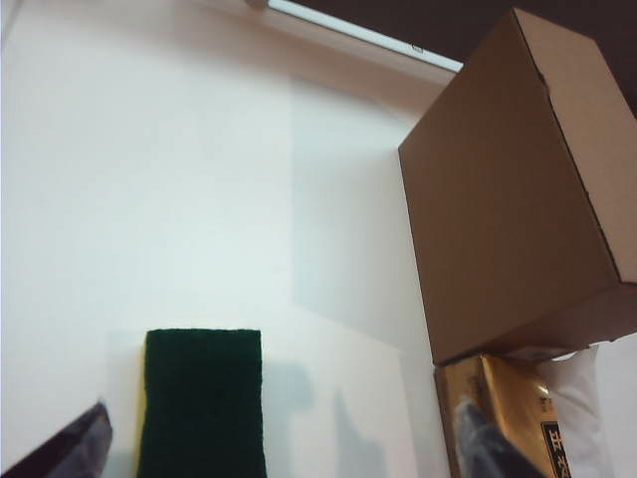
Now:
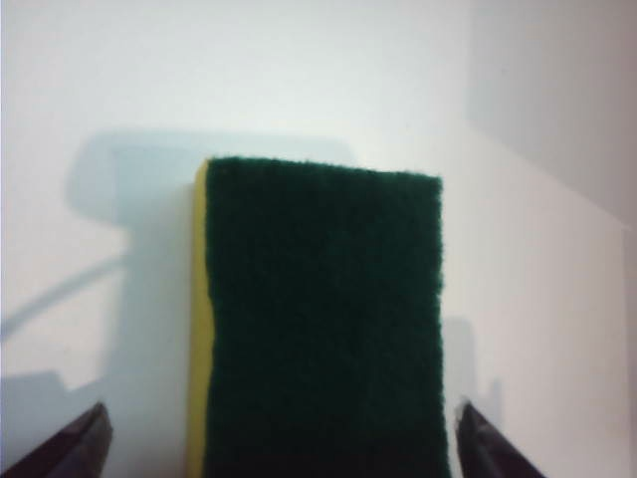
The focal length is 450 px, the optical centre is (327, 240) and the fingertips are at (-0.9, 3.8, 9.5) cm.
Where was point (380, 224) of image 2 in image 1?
[229, 353]
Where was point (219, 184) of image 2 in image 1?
[151, 340]
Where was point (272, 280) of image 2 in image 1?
[175, 380]
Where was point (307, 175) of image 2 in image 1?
[192, 333]
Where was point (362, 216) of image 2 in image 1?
[220, 350]
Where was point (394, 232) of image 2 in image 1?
[236, 356]
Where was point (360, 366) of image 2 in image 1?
[218, 420]
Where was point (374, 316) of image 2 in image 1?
[225, 396]
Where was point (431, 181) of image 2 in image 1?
[255, 332]
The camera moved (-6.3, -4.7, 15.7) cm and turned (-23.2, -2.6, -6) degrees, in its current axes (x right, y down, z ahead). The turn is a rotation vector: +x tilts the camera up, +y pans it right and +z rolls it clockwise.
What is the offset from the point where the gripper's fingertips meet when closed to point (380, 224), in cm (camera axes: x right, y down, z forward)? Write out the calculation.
Same point in image 1: (229, 353)
Lens distortion: small
With the camera's turn undone = (229, 353) rotated by (23.2, 2.6, 6) degrees = (250, 158)
Parallax in x = 250 − 380 = -130 px
Pixels from centre = 250 − 327 = -77 px
Depth = (focal length × move right − pixels from centre × move ahead) / parallax = (450 × (-6.3) − (-77) × 15.7) / (-130) = (-2835 − (-1208.9)) / (-130) = -1626.1 / (-130) = 12.5 cm
Right of the camera = (x − centre x) × depth / focal length = (380 − 327) × 12.5 / 450 = 1.5 cm
Down from the camera = (y − centre y) × depth / focal length = (224 − 240) × 12.5 / 450 = -0.4 cm
From the fingertips = (right, down, depth) − fingertips = (1.5, -0.4, 12.5) − (-0.9, 3.8, 9.5) = (2.4, -4.2, 3.0) cm
Would closing now pinch that exact spot? no
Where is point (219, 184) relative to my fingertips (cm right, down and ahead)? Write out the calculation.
Same point in image 1: (151, 340)
Lens distortion: small
With the camera's turn undone = (151, 340) rotated by (23.2, 2.6, 6) degrees = (174, 138)
Parallax in y = 138 − 184 = -46 px
Pixels from centre = 138 − 240 = -102 px
Depth = (focal length × move down − pixels from centre × move ahead) / parallax = (450 × (-4.7) − (-102) × 15.7) / (-46) = (-2115 − (-1601.4)) / (-46) = -513.6 / (-46) = 11.2 cm
Right of the camera = (x − centre x) × depth / focal length = (219 − 327) × 11.2 / 450 = -2.7 cm
Down from the camera = (y − centre y) × depth / focal length = (184 − 240) × 11.2 / 450 = -1.4 cm
From the fingertips = (right, down, depth) − fingertips = (-2.7, -1.4, 11.2) − (-0.9, 3.8, 9.5) = (-1.8, -5.2, 1.7) cm
Would closing now pinch that exact spot? no
